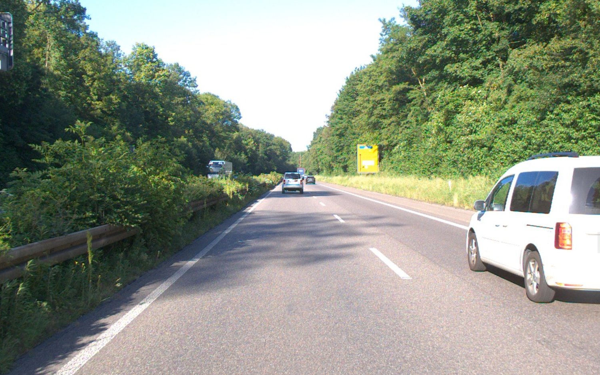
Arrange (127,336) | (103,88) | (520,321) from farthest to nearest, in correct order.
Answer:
(103,88) > (520,321) > (127,336)

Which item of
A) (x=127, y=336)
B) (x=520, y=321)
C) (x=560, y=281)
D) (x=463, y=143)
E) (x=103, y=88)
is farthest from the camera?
(x=103, y=88)

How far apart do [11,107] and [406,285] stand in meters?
42.5

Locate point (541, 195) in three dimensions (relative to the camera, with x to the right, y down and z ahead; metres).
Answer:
(3.08, 0.10, 8.20)

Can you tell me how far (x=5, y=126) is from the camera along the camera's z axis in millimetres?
45068

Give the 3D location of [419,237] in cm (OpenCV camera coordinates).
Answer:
(304, 120, 1636)

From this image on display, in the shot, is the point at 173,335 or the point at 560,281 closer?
the point at 173,335

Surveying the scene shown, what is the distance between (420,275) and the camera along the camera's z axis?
1022 cm

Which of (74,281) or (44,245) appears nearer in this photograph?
(44,245)

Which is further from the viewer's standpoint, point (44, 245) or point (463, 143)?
point (463, 143)

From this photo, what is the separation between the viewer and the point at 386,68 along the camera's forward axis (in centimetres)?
7106

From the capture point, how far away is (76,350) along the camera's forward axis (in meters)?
5.71

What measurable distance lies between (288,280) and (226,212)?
1489 centimetres

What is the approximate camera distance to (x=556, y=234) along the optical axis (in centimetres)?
758

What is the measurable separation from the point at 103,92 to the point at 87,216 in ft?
242

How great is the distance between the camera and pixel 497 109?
137 ft

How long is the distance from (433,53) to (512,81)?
1366cm

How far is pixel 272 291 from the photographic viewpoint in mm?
8722

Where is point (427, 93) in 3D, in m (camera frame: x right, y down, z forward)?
(12.18, -8.51, 61.12)

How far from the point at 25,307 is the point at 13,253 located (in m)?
0.57

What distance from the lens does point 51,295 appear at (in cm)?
706

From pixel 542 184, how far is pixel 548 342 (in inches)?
98.7

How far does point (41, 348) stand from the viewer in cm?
580
